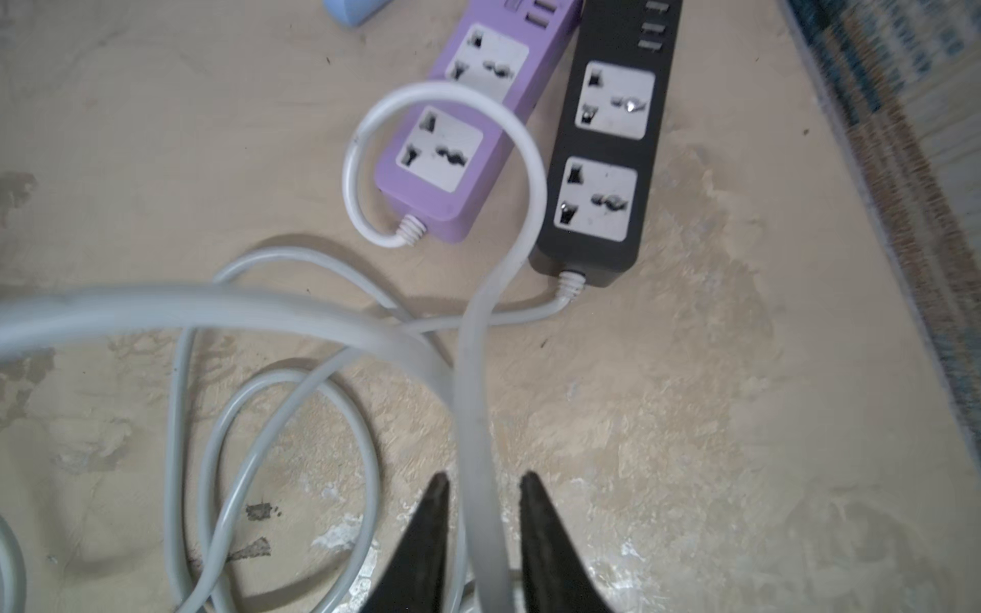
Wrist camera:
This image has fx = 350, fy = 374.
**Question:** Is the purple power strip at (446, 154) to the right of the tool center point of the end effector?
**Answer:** No.

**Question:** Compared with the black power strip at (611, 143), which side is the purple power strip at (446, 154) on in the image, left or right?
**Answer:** left

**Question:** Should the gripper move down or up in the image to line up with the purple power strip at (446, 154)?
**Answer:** up

